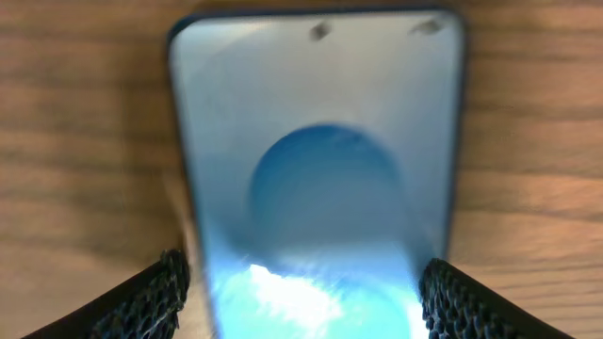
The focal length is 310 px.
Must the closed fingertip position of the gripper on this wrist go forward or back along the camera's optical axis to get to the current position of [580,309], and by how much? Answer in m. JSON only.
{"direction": "forward", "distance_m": 0.020}

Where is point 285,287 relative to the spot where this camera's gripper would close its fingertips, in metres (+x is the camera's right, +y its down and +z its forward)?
(-0.005, 0.005, 0.004)

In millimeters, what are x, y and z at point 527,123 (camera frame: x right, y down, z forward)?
(69, -14, 94)

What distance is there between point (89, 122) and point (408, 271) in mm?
107

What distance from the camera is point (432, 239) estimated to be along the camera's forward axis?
10.1 centimetres

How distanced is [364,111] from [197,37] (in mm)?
50

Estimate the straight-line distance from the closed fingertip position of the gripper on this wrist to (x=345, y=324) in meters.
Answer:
0.026

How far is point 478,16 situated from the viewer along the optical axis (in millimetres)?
85

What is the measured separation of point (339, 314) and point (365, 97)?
72 millimetres

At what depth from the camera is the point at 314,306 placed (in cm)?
10.1

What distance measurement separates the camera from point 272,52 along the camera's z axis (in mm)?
83

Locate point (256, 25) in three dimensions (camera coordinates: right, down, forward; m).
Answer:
(-0.012, -0.038, 0.081)

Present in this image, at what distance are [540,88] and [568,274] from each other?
0.231ft

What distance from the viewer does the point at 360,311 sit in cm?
10.3

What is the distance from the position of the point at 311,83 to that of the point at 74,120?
2.61 inches

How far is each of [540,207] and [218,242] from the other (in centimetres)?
10.7

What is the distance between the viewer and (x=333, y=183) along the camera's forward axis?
0.092 m

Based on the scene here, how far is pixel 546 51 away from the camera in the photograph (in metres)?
0.089

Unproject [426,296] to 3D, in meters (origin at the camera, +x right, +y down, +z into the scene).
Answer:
(0.040, 0.041, 0.098)

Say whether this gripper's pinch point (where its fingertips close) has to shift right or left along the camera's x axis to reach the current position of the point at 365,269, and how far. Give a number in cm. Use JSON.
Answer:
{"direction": "right", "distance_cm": 2.1}

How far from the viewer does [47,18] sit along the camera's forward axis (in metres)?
0.077

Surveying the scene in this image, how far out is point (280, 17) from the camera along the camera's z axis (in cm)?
8.1
